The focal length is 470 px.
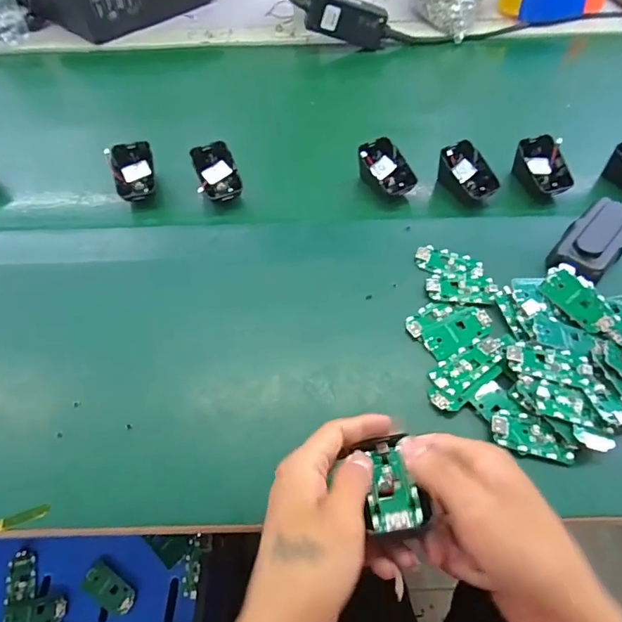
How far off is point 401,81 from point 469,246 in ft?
1.357

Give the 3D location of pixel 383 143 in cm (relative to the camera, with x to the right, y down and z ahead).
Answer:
(8.1, -18.5, 52.2)

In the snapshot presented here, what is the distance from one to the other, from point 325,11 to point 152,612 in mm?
789

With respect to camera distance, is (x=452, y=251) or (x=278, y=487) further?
(x=452, y=251)

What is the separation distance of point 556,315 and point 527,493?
8.47 inches

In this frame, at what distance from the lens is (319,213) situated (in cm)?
51.7

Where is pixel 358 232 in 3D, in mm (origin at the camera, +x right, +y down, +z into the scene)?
(50, -82, 491)

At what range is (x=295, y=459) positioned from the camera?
27.2 centimetres

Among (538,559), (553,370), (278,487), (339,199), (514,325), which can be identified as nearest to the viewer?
(538,559)

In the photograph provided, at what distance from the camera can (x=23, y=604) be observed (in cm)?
50.1

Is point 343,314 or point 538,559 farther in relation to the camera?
point 343,314

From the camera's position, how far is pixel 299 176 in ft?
1.876

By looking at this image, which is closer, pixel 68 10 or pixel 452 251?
pixel 452 251

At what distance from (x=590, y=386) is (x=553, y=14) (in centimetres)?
68.6

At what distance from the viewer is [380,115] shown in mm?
766

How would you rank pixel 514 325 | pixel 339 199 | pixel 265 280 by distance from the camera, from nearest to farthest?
pixel 514 325
pixel 265 280
pixel 339 199

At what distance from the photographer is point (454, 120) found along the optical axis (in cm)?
78.5

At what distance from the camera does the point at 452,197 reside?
20.52 inches

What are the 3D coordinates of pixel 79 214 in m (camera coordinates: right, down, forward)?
(-0.256, -0.106, 0.522)

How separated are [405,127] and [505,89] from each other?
0.186 meters

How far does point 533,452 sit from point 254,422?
21.9 centimetres

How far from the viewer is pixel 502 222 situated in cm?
48.2

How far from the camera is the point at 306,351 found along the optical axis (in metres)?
0.410
